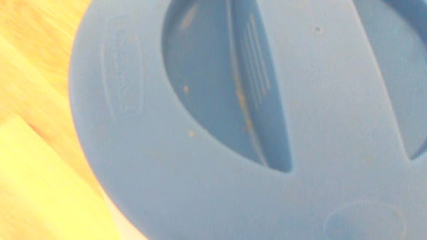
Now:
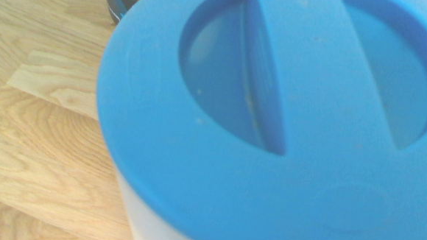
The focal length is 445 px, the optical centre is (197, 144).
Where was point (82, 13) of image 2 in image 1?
out of view
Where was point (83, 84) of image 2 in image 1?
out of view
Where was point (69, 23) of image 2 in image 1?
out of view
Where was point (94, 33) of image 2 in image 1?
out of view
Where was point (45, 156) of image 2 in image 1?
out of view
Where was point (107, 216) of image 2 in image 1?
out of view
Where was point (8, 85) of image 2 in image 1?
out of view
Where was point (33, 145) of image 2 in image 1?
out of view
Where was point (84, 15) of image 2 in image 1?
out of view
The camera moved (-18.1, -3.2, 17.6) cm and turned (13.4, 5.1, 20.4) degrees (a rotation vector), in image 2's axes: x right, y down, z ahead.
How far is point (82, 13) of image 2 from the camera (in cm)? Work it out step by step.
Same point in image 1: out of view, so can't triangulate
Depth by eye ~ 46.0 cm
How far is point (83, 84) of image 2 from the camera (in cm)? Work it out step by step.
Same point in image 1: out of view, so can't triangulate
Depth by eye ~ 41.9 cm
